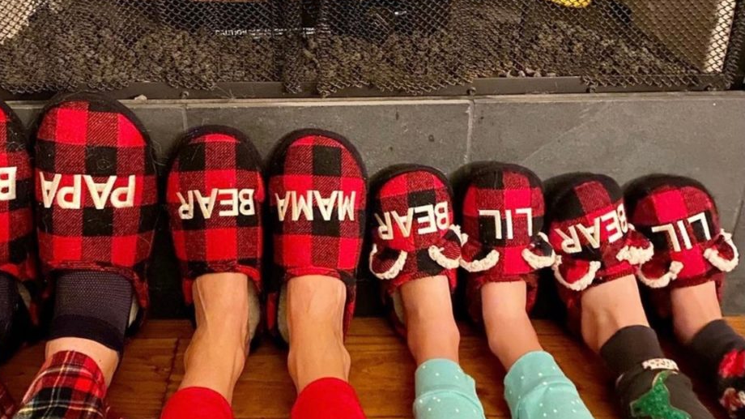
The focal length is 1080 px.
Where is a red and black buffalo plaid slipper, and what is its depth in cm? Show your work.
Pixel: (95, 189)
Endpoints: (79, 94), (141, 309)
Span in the image = √((141 - 79)² + (309 - 94)²) = 224 px
Actual span ≈ 22.8 cm
Depth = focal length × actual span / span in the image = 1080 × 22.8 / 224 = 109.9 cm
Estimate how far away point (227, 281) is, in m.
1.13
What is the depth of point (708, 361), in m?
1.10
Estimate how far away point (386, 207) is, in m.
1.14
